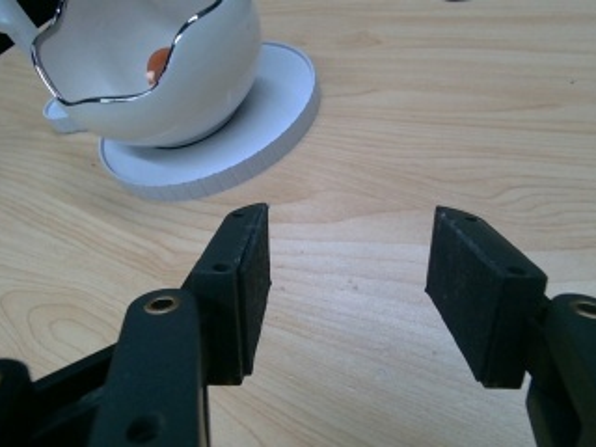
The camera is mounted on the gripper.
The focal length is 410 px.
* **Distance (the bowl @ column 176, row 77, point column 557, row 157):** 20 cm
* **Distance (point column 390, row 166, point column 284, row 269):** 9 cm
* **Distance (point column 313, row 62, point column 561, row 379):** 31 cm
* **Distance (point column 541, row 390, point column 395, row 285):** 12 cm
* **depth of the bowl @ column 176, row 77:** 21 cm
